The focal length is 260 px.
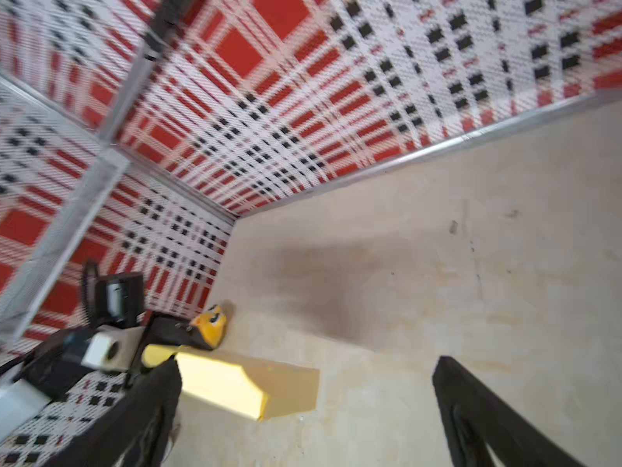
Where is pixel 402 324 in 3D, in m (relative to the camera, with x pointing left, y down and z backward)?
(-0.139, 0.130, -0.406)

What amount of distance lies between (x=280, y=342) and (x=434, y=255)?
1.132 ft

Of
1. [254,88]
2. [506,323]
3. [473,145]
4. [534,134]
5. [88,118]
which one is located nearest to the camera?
[506,323]

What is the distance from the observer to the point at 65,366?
339 mm

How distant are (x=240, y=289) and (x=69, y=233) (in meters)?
0.446

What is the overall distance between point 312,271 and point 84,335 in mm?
393

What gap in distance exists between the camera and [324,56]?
17.37 inches

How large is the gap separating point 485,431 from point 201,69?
0.613 m

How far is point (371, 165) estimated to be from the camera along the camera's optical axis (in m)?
0.646

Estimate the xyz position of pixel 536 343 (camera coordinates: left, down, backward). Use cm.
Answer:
(-25.2, 11.5, -30.1)

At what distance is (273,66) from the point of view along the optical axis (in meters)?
0.472

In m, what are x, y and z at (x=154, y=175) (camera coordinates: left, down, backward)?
(0.504, -0.176, -0.825)

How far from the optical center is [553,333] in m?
0.296

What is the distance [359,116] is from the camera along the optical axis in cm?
53.7

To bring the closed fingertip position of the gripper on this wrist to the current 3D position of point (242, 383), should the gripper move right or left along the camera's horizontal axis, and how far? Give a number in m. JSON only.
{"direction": "left", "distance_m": 0.063}

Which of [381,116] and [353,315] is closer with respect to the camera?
[353,315]

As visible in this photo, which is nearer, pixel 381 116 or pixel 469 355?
pixel 469 355

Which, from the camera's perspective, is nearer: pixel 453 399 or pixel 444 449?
pixel 453 399

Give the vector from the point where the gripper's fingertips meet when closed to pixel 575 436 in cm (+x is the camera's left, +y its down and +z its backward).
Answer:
(-25.3, 13.1, -16.1)

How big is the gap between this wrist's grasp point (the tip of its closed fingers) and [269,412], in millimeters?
196

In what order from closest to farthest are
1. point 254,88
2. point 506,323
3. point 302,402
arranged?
point 302,402 → point 506,323 → point 254,88

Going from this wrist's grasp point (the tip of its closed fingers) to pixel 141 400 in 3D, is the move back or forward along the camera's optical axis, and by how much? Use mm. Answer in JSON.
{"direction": "back", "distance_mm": 21}

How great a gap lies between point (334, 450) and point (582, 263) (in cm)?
39.1

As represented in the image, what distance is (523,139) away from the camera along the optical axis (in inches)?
16.05

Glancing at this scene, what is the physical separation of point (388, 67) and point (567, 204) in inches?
12.44

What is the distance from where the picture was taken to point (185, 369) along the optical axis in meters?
0.301

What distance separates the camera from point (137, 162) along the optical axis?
2.579ft
